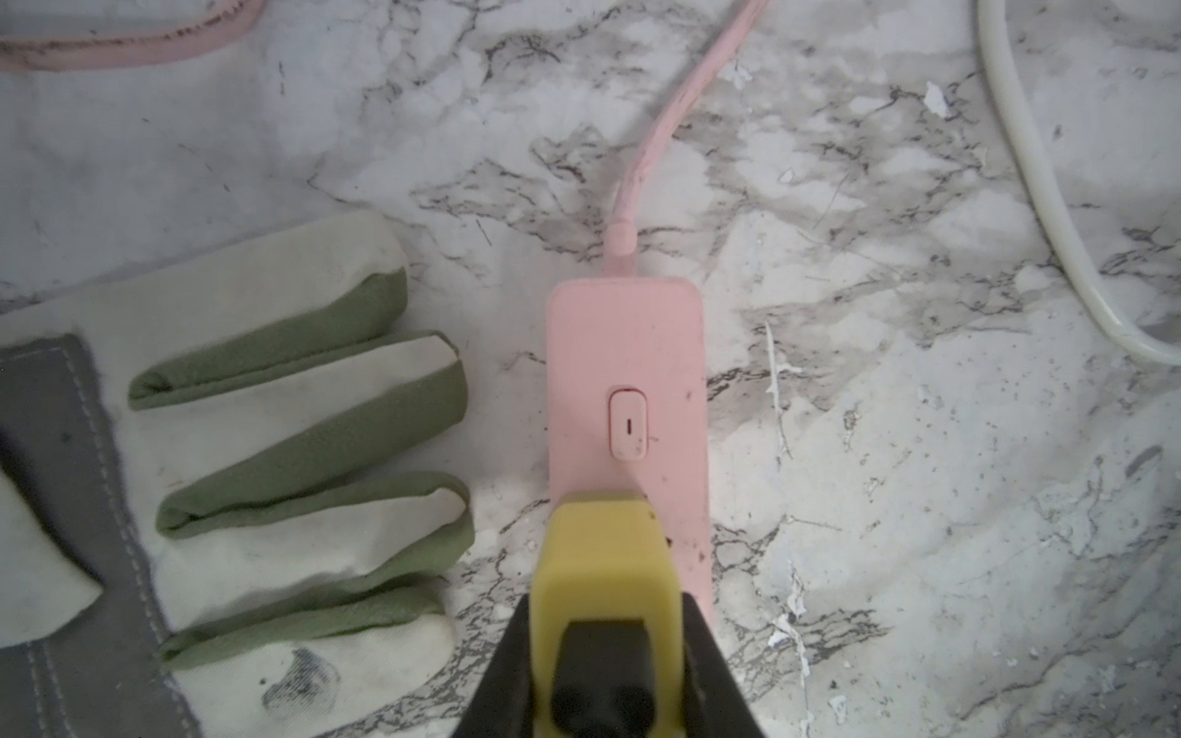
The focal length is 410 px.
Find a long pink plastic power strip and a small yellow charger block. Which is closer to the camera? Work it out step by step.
Long pink plastic power strip: at (620, 226), depth ≈ 13.1 cm
Small yellow charger block: at (604, 575), depth ≈ 7.1 cm
Depths: 7.1 < 13.1
Answer: small yellow charger block
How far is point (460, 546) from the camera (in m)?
0.127
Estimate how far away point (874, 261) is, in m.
0.153
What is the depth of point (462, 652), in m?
0.137
